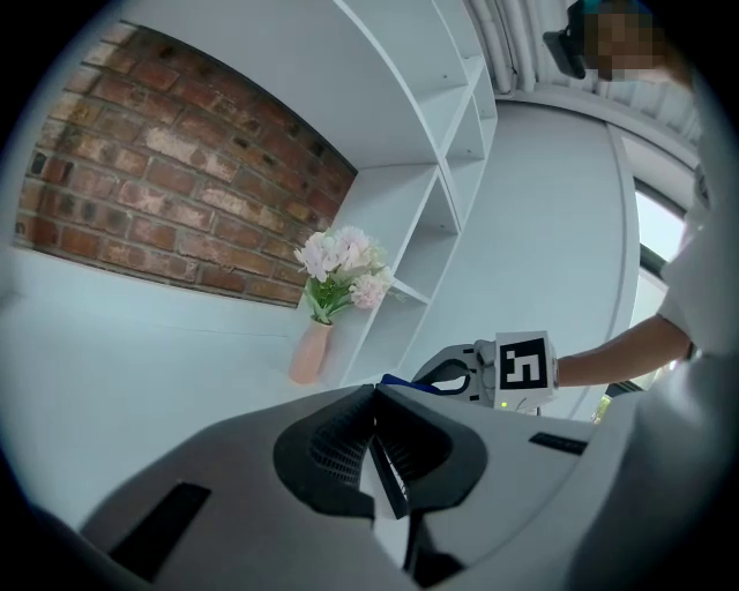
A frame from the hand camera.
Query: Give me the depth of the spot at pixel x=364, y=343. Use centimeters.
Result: Somewhere near 62.6 cm.
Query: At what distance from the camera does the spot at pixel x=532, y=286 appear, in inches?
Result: About 17.6 in.
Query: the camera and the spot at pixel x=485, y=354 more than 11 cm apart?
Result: yes
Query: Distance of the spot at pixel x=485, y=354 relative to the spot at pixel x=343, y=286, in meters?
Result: approx 0.214 m
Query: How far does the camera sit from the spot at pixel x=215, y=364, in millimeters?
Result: 230 mm from the camera.
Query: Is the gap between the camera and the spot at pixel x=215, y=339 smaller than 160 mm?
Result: no
